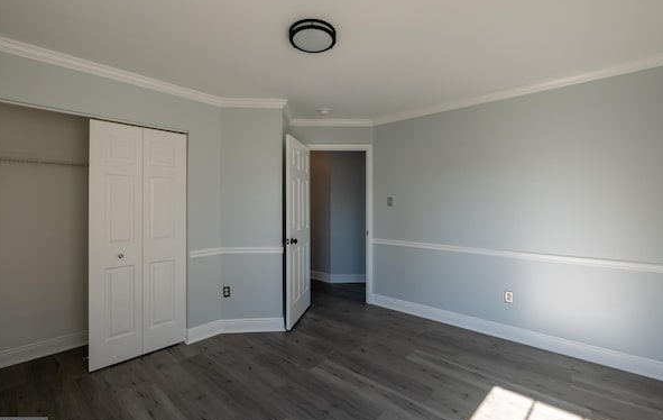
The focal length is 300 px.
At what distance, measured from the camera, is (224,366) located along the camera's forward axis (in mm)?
2503

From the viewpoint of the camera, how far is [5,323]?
2.49 meters

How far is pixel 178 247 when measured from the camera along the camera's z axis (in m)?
2.90

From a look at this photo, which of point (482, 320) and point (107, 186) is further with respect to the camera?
point (482, 320)

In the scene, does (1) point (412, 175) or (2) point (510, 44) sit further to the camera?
(1) point (412, 175)

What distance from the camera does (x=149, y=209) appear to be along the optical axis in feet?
8.91

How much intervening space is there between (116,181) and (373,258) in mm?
2956

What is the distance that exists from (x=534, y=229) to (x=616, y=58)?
1.48 meters

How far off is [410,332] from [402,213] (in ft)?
4.59

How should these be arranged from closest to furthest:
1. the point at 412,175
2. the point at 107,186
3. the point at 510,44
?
the point at 510,44
the point at 107,186
the point at 412,175

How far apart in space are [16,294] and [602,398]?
15.4 feet

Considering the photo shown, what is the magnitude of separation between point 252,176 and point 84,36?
1651mm

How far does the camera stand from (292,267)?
328cm

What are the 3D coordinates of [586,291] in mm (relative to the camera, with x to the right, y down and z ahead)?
(2226, 712, 2578)

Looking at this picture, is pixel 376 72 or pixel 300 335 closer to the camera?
pixel 376 72

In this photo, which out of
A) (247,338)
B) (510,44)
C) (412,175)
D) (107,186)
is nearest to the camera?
(510,44)

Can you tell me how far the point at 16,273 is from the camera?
2.57 metres

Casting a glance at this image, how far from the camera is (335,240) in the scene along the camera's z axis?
17.4 ft

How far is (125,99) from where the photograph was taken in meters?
2.57

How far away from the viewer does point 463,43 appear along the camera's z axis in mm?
2083

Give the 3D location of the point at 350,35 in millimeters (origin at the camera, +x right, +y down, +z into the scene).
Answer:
(126, -1150, 1977)

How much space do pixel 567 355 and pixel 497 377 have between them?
2.86 ft

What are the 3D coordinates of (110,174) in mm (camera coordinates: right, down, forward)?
(-1849, -294, 2503)
